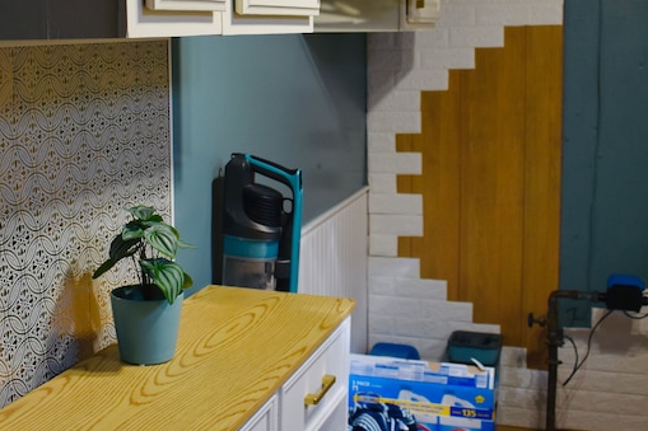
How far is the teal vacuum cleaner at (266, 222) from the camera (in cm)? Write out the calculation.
Edge pixels: (262, 158), (258, 288)
Physical span: about 31.0 cm
Apparent span = sqrt((262 - 258)^2 + (288 - 158)^2) = 130 px
Focal length: about 1010 px
Depth = focal length * physical span / apparent span = 1010 * 31.0 / 130 = 240.8 cm
